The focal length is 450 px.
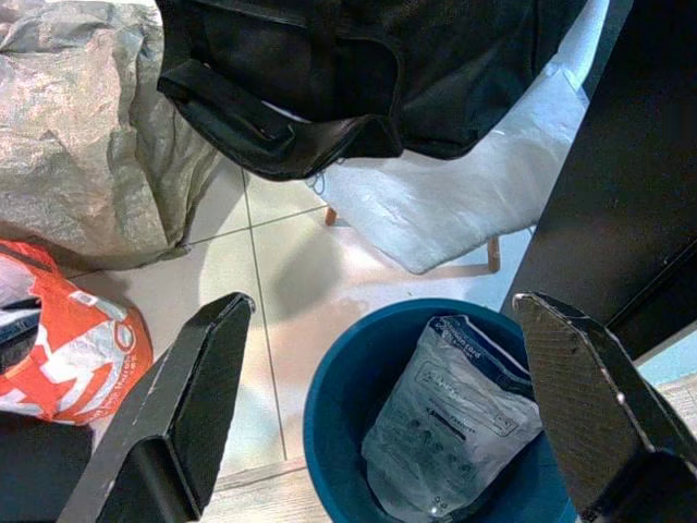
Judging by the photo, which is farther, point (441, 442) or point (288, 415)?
point (288, 415)

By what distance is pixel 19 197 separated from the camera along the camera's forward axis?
2.274ft

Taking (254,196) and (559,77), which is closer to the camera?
(559,77)

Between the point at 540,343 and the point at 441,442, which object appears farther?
the point at 441,442

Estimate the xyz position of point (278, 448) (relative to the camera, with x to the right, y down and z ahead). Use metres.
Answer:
(-0.126, 0.322, 0.764)

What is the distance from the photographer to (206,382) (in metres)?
0.080

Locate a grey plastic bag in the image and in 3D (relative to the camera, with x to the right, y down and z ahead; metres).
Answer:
(452, 409), at (0.139, 0.204, 0.614)

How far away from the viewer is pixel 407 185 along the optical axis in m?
0.608

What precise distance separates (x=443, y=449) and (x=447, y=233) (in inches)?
12.40

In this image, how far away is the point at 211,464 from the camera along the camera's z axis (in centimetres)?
8.2

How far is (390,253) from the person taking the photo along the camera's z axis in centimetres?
69.6

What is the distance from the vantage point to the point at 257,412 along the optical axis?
80.0 cm

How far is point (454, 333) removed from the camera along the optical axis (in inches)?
21.61

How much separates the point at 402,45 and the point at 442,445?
1.750 feet

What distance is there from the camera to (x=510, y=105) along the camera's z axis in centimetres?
50.8

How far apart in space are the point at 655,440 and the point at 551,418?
0.029 metres

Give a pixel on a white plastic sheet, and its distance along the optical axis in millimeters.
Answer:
(457,208), 611 millimeters

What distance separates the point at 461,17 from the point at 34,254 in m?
0.713

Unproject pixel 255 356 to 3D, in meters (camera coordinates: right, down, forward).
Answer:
(-0.185, 0.184, 0.854)
